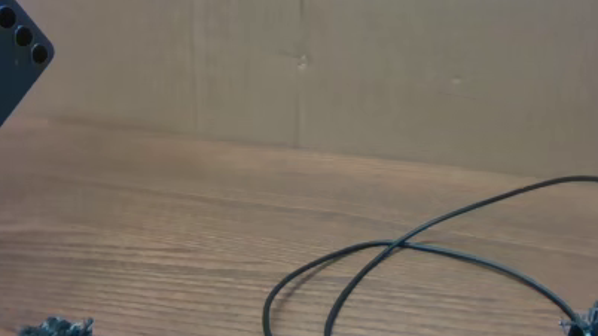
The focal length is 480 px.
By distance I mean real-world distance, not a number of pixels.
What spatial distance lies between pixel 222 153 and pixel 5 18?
0.357m

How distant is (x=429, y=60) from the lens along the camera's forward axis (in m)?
0.572

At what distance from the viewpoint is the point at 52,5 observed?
2.215 feet

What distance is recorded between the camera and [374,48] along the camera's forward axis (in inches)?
23.00

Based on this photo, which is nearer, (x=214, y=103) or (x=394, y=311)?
(x=394, y=311)

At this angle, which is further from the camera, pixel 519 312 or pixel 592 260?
pixel 592 260

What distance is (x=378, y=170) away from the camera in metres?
0.601

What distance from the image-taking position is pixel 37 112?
74.9 cm

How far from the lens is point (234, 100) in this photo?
2.160ft

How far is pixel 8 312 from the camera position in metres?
0.369

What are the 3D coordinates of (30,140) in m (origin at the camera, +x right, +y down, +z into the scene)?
(-0.362, -0.037, 0.674)

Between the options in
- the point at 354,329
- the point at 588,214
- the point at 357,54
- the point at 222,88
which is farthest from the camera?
the point at 222,88

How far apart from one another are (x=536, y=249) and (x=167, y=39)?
1.681 feet

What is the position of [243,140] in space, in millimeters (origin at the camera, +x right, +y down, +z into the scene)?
(-76, -38, 677)

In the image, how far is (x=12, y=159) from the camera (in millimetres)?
618

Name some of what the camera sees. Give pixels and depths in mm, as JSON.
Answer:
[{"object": "cardboard wall", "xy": [454, 24], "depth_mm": 550}]

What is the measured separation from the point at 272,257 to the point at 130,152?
30.2cm

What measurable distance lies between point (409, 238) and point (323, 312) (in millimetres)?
134
